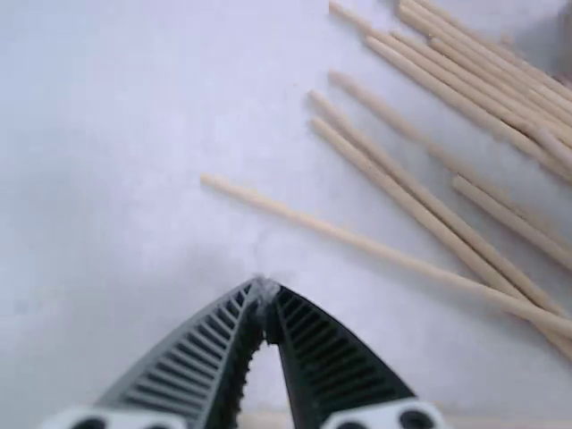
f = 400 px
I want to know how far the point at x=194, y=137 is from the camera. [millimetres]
Approximately 182 mm.
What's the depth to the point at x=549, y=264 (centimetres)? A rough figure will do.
I'd estimate 16 cm.
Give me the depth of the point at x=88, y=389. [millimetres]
About 144 mm from the camera.
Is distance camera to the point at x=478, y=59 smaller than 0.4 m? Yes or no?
yes
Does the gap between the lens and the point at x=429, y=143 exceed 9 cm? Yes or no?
yes
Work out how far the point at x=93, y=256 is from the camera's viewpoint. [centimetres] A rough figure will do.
About 16 cm.
